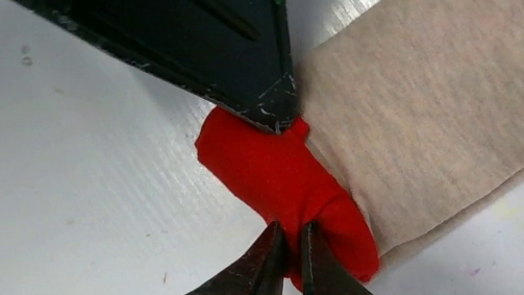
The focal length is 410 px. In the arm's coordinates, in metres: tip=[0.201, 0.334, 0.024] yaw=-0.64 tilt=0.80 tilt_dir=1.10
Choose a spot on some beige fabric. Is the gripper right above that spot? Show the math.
Beige fabric: at (498, 50)
Going straight down, the gripper lands at: (293, 232)
Error right in the picture ≈ 0.071 m
Error up in the picture ≈ 0.065 m
Picture right, in the arm's axes = (cos(yaw), sin(yaw)) = (cos(-0.64), sin(-0.64)) = (0.802, -0.597)
Picture up, in the arm's axes = (-sin(yaw), cos(yaw)) = (0.597, 0.802)
Move = error right * picture right + error up * picture up = 0.071 * (0.802, -0.597) + 0.065 * (0.597, 0.802) = (0.096, 0.010) m
Target = tip + move = (0.201, 0.334) + (0.096, 0.010) = (0.297, 0.344) m
Length of the move = sqrt(0.096^2 + 0.010^2) = 0.097 m
Lined up (within 0.02 m)? 0.097 >= 0.02, so no
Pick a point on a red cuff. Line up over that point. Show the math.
Red cuff: at (269, 170)
Going straight down, the gripper lands at: (293, 232)
Error right in the picture ≈ -0.007 m
Error up in the picture ≈ 0.023 m
Picture right, in the arm's axes = (cos(yaw), sin(yaw)) = (cos(-0.64), sin(-0.64)) = (0.802, -0.597)
Picture up, in the arm's axes = (-sin(yaw), cos(yaw)) = (0.597, 0.802)
Move = error right * picture right + error up * picture up = -0.007 * (0.802, -0.597) + 0.023 * (0.597, 0.802) = (0.008, 0.023) m
Target = tip + move = (0.201, 0.334) + (0.008, 0.023) = (0.209, 0.357) m
Length of the move = sqrt(0.008^2 + 0.023^2) = 0.024 m
Lined up before the move (within 0.02 m)? 0.024 >= 0.02, so no
